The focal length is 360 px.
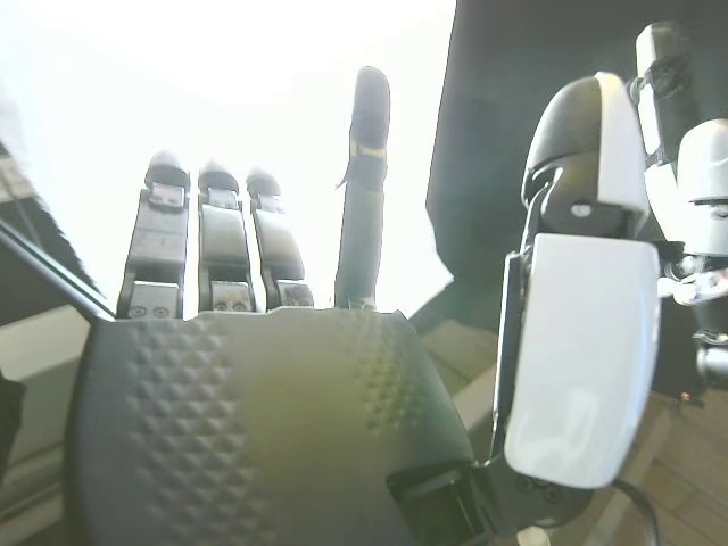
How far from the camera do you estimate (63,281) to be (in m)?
0.347

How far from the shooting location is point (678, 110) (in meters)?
0.271

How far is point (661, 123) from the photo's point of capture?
0.277 meters

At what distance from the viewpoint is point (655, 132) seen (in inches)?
11.08
